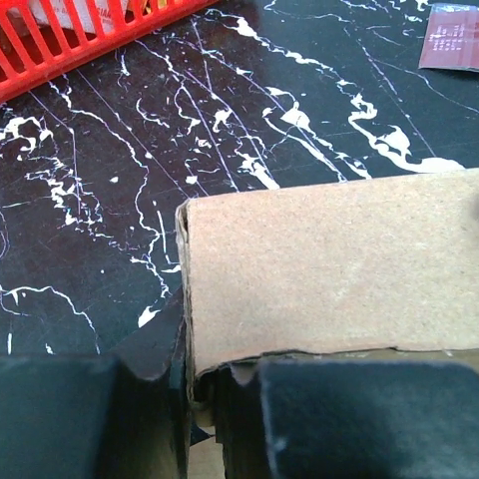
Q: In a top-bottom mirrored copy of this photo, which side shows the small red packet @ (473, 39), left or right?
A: right
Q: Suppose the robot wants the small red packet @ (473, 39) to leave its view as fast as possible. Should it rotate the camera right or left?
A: left
